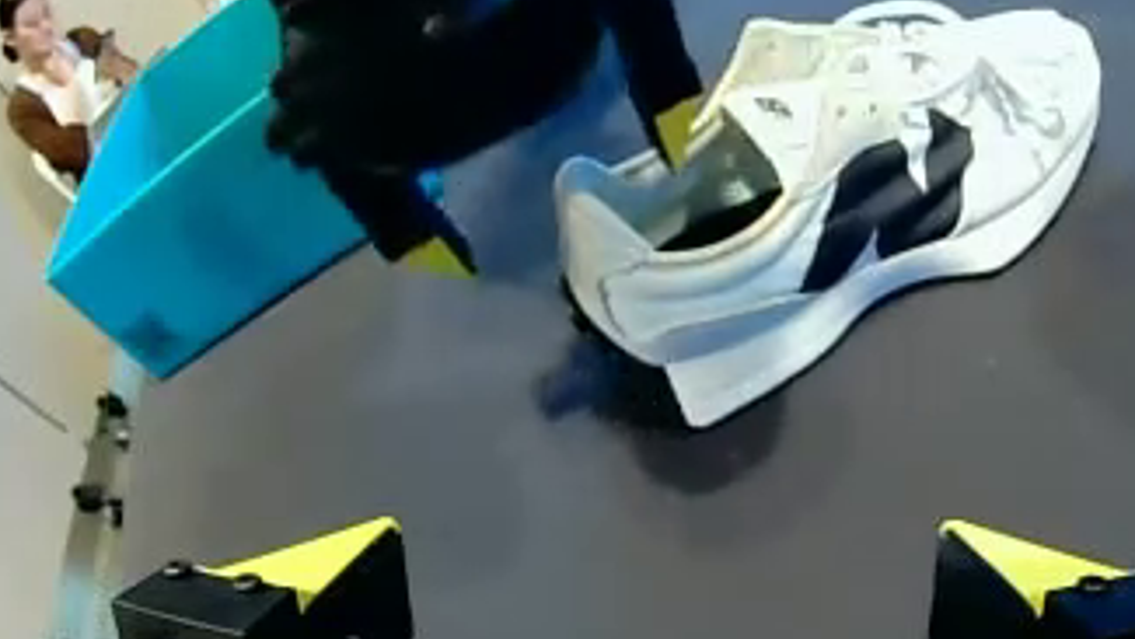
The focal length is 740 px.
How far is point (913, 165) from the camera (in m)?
0.291
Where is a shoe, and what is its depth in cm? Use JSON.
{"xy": [878, 151], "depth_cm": 28.1}
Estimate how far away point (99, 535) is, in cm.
156.8
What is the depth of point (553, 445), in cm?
34.4
